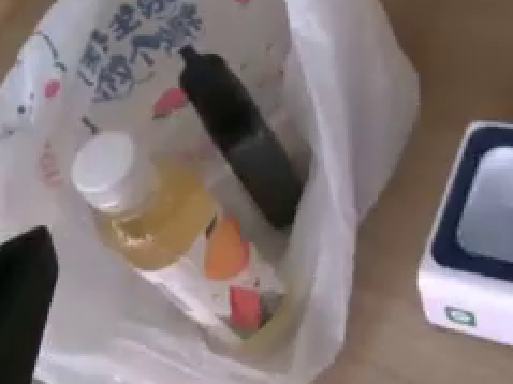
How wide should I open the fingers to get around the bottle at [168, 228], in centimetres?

5.6 centimetres.

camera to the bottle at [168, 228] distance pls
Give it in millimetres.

364 millimetres.

